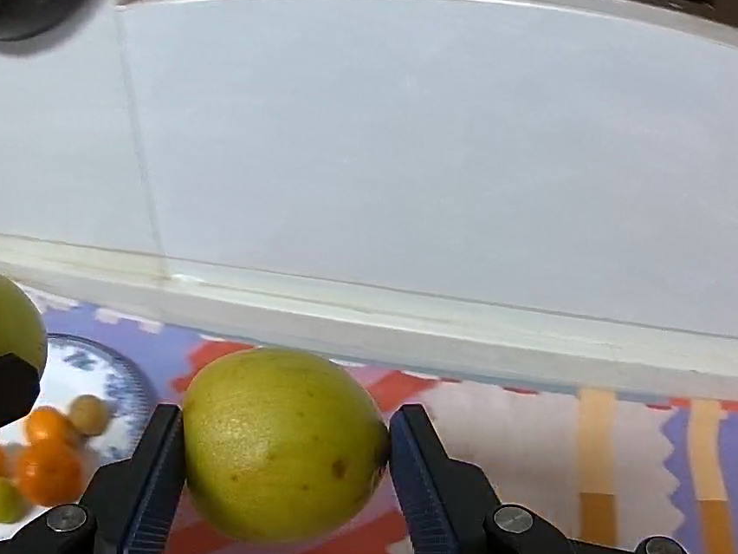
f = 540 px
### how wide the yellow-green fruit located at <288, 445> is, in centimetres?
4.5 cm.

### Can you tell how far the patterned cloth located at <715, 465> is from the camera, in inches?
9.9 in.

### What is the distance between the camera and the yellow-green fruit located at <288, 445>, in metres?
0.104 m.

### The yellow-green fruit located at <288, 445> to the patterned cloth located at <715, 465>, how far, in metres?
0.330 m.

